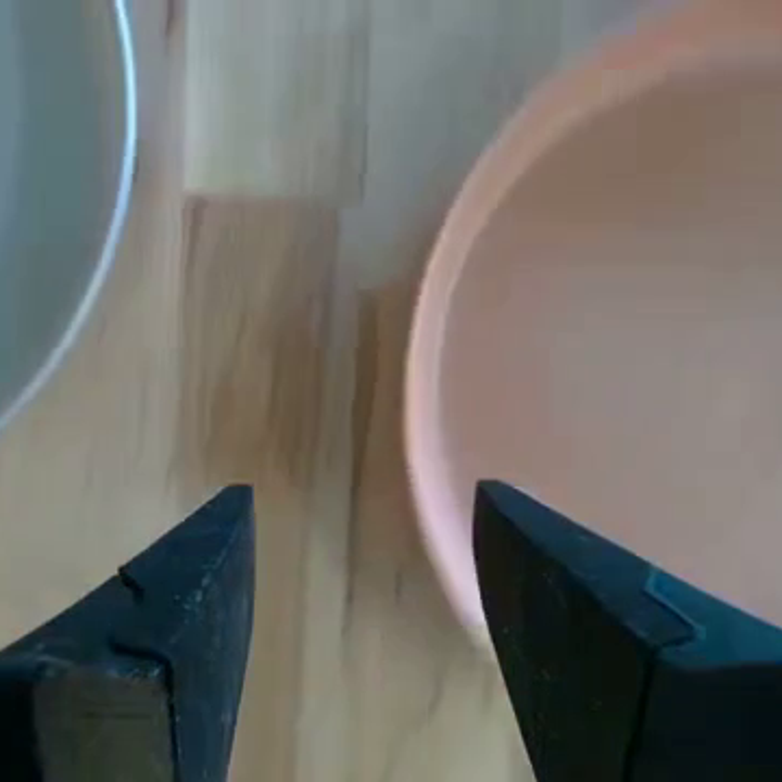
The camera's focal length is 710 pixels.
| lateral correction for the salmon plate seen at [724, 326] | right |
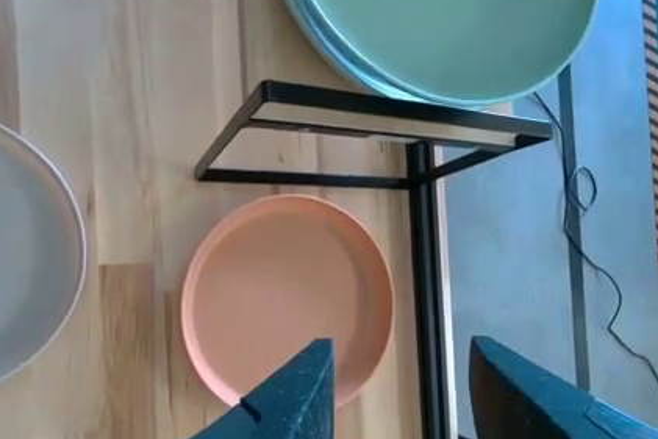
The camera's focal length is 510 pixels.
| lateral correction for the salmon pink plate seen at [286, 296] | left |
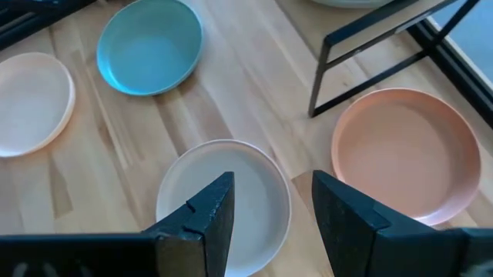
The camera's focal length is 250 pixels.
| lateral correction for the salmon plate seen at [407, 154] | right |
